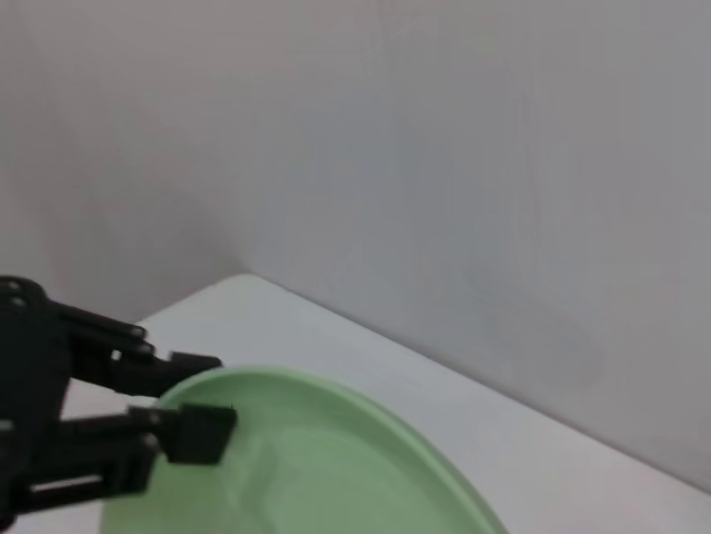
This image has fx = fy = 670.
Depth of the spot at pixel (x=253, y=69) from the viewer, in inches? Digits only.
22

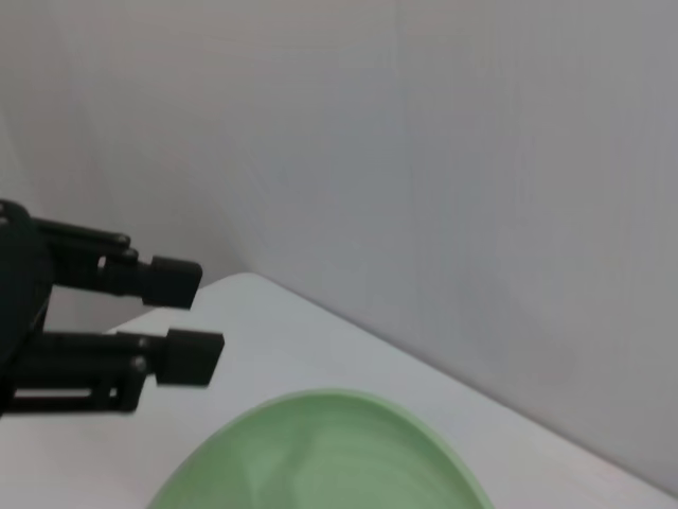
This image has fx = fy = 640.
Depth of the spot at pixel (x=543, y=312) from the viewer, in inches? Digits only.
18

